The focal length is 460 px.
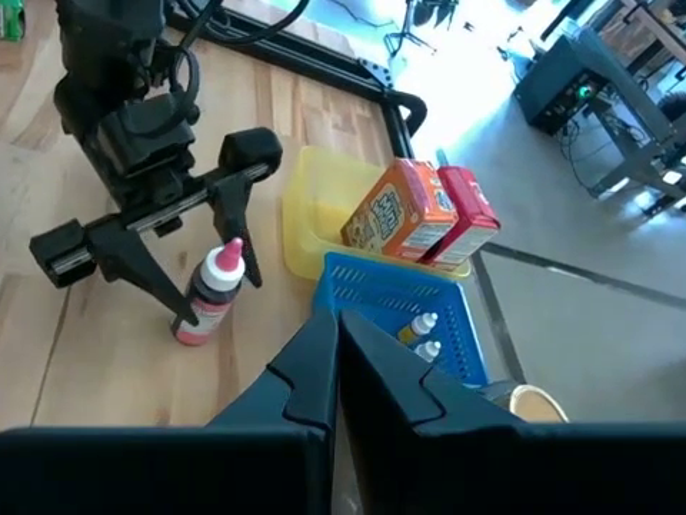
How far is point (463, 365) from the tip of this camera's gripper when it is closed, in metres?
0.358

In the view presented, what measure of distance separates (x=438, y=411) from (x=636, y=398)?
2480mm

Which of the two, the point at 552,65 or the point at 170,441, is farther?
the point at 552,65

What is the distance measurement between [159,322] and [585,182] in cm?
340.4

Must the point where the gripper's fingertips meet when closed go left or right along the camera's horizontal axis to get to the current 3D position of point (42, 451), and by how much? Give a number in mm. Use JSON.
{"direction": "left", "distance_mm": 24}

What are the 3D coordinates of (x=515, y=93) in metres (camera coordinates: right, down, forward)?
(1.262, -1.209, 3.544)

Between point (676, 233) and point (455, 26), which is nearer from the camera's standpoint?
point (676, 233)

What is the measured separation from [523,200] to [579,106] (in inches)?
41.84

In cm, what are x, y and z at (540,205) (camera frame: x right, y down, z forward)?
(112.4, -29.9, 276.6)

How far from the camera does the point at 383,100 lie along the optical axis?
0.729 m

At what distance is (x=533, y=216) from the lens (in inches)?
104.32

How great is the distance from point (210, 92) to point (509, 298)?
5.991ft

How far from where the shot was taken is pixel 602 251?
9.155 ft

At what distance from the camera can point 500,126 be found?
123.72 inches

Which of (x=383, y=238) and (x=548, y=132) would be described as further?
(x=548, y=132)

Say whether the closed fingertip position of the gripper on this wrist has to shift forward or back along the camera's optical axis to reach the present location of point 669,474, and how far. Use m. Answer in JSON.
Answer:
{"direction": "back", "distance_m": 0.070}

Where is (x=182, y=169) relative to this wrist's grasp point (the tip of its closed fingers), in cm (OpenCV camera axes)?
(-11.3, -7.9, 20.6)

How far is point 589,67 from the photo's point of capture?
3.049m

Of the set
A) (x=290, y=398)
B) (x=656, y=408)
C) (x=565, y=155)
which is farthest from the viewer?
(x=565, y=155)

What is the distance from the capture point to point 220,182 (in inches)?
12.92

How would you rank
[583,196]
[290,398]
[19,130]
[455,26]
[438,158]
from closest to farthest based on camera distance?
[290,398] < [19,130] < [438,158] < [583,196] < [455,26]

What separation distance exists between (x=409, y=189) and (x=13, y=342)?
33.0 cm

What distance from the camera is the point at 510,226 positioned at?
97.27 inches

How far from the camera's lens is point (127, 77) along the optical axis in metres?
0.296

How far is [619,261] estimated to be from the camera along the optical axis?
111.09 inches

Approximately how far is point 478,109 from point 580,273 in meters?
1.263

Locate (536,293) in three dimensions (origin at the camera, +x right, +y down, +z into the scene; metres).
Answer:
(0.888, 0.168, 2.235)
